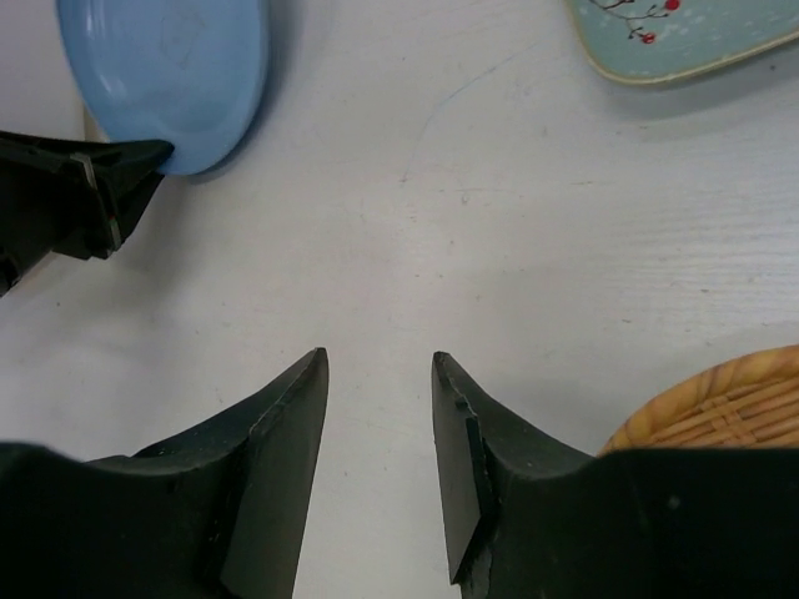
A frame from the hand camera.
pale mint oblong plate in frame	Yes
